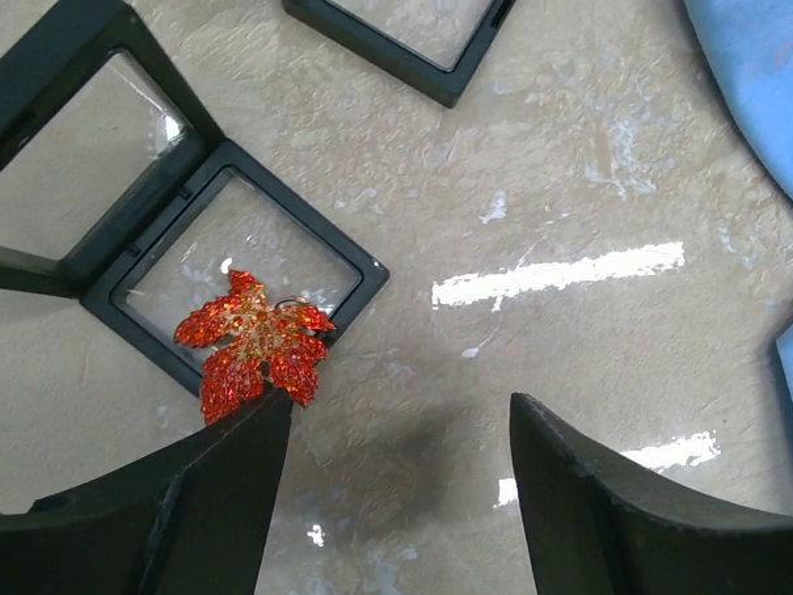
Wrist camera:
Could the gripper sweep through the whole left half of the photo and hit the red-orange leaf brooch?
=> Yes.
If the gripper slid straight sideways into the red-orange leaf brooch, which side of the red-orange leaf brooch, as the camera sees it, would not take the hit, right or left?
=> Left.
